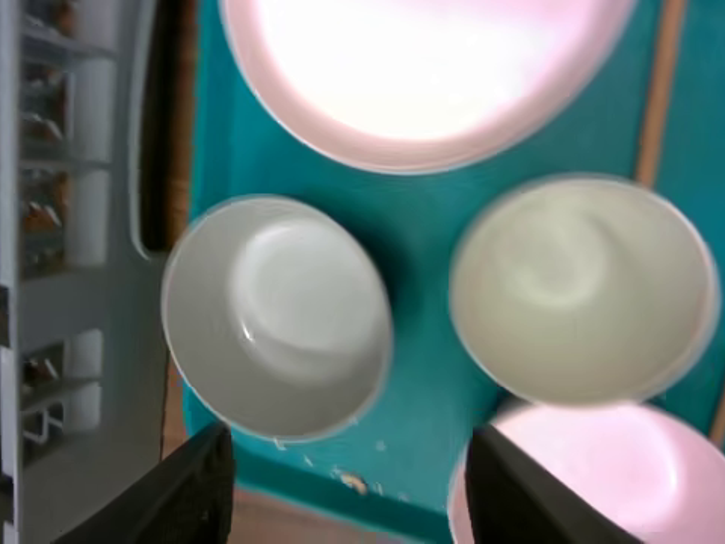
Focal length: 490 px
Given the spot at pixel (419, 115) and the bowl at (278, 319), the farther one from the lens is the bowl at (278, 319).
The straight-line distance between the spot at pixel (50, 302) and the bowl at (278, 319) is 11.2 cm.
The z-distance from the camera to the spot at pixel (488, 263) is 16.5 cm.
Along the camera's viewing axis, the spot at pixel (647, 67) is 21.1 cm out.
The spot at pixel (499, 111) and the spot at pixel (488, 263) are 9.3 cm apart.
As the crow flies, the spot at pixel (426, 422) to the spot at pixel (647, 67) is 19.9 cm.
Of the spot at pixel (499, 111) and the spot at pixel (426, 422), the camera is closer to the spot at pixel (499, 111).
The spot at pixel (50, 302) is at a depth of 22.4 cm.
